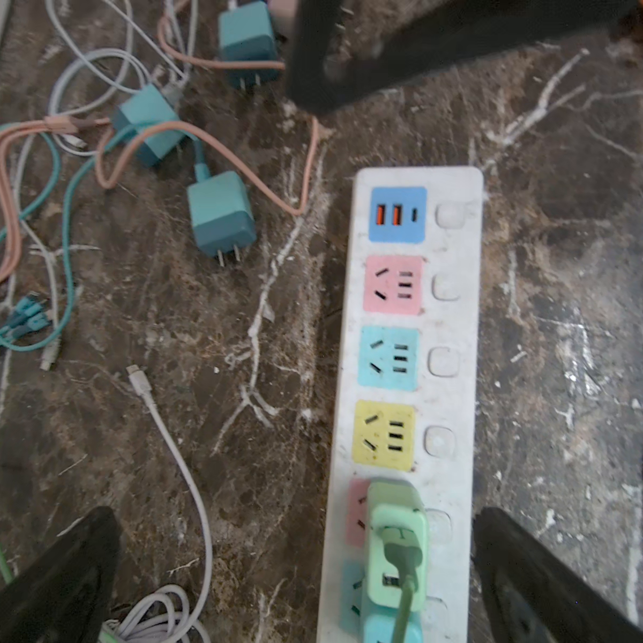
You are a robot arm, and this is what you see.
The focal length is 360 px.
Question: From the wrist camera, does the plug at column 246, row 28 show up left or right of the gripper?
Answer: Left

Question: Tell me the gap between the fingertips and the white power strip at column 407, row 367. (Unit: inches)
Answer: 5.4 in

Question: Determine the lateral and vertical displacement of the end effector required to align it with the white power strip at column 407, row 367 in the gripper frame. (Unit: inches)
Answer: Right by 2.6 in and down by 1.1 in

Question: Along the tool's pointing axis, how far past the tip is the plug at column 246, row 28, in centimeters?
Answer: 27.7 cm

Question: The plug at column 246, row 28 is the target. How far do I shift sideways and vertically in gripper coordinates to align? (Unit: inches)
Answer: Left by 1.4 in and up by 6.0 in

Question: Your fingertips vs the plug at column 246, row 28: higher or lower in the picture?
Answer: Lower

